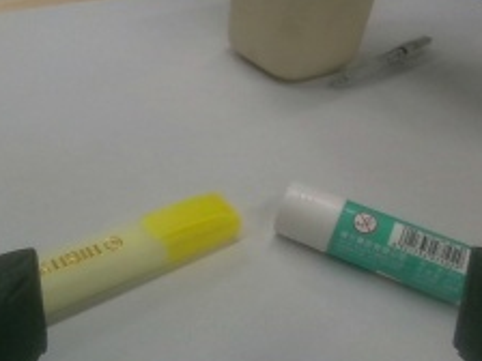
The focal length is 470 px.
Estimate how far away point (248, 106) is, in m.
0.306
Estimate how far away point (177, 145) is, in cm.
26.6
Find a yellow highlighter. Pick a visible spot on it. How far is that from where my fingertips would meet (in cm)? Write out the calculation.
Where the fingertips would meet: pixel (244, 269), depth: about 11.4 cm
Yellow highlighter: pixel (91, 267), depth: about 18.0 cm
Ahead = object depth - fingertip depth = 18.0 - 11.4 = 6.6 cm
Right of the fingertips: about -5.3 cm
Down from the fingertips: about 0.4 cm
Distance = sqrt(ahead^2 + right^2 + down^2) = sqrt(6.6^2 + (-5.3)^2 + 0.4^2) = 8.5 cm
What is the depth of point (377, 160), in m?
0.275
